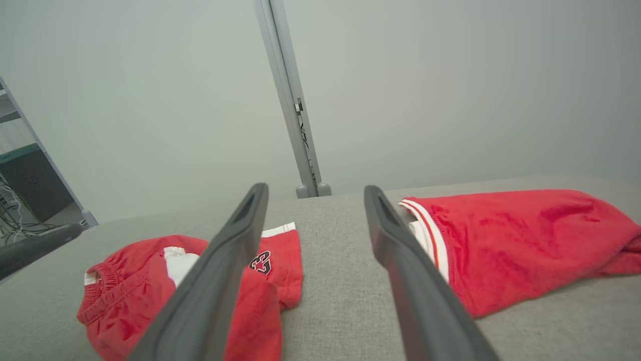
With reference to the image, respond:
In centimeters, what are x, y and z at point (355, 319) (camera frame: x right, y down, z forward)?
(3.2, 12.4, 21.3)

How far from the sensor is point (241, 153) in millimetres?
759

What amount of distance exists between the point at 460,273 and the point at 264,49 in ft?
2.05

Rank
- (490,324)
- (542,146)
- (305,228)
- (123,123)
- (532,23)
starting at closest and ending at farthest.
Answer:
(490,324)
(305,228)
(532,23)
(542,146)
(123,123)

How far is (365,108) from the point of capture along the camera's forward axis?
2.094 ft

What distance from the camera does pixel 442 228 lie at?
0.848ft

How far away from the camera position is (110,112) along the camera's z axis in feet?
2.52

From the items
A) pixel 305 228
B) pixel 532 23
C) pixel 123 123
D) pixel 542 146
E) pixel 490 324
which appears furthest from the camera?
pixel 123 123

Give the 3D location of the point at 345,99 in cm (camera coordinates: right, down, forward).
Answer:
(6.8, -20.4, 63.6)

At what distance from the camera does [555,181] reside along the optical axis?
0.37m

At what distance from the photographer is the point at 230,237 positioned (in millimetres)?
78

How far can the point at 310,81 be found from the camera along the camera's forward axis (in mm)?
630

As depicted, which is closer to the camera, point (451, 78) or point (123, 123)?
point (451, 78)

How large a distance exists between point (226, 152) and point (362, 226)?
0.58 m

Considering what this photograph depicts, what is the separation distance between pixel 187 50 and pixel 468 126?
2.490 feet

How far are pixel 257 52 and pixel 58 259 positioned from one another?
60.0 cm

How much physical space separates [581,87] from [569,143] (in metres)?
0.13

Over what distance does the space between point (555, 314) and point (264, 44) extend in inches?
27.19

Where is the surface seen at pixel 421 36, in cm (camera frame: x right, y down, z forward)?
(23.0, -31.9, 54.7)

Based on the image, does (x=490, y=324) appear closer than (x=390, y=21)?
Yes

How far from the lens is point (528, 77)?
1.798 feet

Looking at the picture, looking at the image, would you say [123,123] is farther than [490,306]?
Yes

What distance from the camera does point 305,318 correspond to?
223mm
